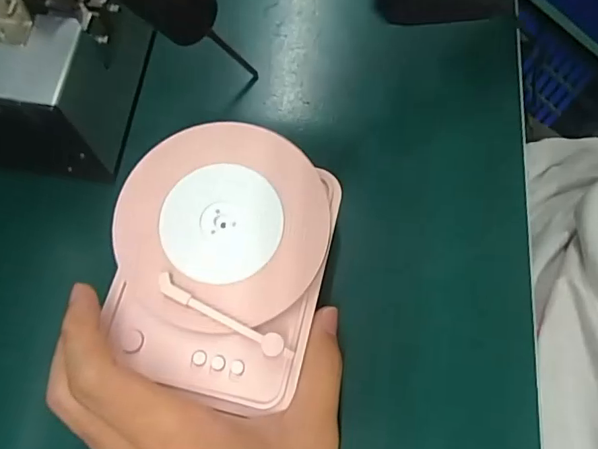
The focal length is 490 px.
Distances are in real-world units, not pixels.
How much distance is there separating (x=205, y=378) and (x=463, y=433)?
0.16 metres

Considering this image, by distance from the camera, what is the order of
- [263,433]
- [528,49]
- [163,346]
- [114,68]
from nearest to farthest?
[263,433] < [163,346] < [114,68] < [528,49]

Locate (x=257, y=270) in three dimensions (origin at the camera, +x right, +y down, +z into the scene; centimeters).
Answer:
(-2.0, 2.2, 23.5)

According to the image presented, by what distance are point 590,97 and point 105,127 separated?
787mm

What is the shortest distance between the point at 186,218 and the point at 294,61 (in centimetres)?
15.2

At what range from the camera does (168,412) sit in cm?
19.3

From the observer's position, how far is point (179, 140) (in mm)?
250

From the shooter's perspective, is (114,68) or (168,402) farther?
(114,68)

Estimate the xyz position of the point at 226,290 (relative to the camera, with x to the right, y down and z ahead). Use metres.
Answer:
(-0.034, 0.031, 0.231)

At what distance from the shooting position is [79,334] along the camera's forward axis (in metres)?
0.20

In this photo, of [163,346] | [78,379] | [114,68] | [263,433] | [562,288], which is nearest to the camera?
[78,379]

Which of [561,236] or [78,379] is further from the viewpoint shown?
[561,236]

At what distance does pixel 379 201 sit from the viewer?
1.126 ft

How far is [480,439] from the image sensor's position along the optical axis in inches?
11.16

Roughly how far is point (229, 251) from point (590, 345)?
0.823 feet

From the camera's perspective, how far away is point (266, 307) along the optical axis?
0.23m

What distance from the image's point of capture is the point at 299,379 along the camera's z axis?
0.23 m

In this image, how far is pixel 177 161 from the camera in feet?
0.81

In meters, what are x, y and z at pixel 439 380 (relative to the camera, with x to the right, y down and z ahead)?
(0.088, 0.097, 0.308)

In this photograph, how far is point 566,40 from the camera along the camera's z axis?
2.529 ft

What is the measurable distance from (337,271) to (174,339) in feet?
0.45

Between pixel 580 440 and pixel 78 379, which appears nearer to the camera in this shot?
pixel 78 379

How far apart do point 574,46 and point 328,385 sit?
2.496 feet
